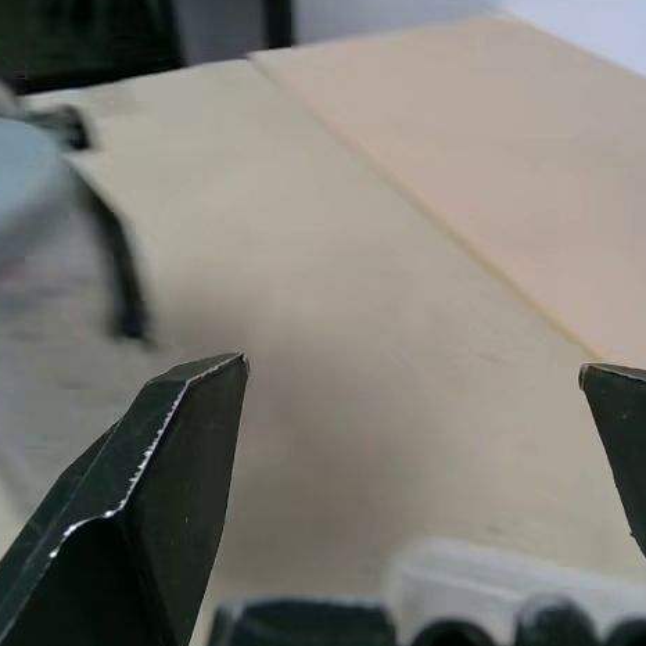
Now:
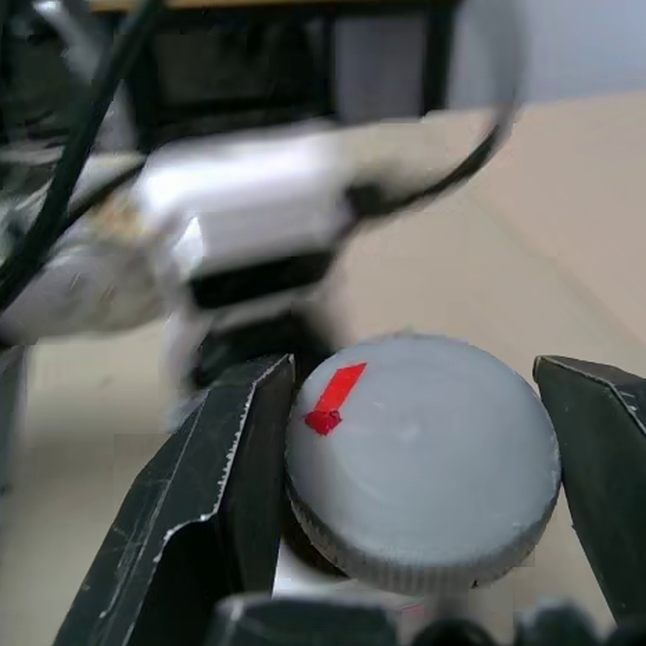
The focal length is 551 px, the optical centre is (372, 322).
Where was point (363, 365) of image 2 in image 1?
moved
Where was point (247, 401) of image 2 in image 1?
on the gripper
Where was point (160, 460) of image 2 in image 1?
on the gripper
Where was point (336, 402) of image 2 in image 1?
moved
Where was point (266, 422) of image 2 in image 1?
on the gripper
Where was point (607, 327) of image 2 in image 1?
[414, 207]
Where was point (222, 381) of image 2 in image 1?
on the gripper
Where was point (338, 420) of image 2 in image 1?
moved
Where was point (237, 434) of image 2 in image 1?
on the gripper
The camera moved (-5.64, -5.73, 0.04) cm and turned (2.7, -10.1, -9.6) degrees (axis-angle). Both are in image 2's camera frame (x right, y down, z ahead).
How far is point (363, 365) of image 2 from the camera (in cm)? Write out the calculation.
Match in image 1: it moved, so can't triangulate
Depth ≈ 9.7 cm
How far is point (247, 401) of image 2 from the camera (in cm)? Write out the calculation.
Match in image 1: it moves with the camera, so can't triangulate
Depth ≈ 7.6 cm
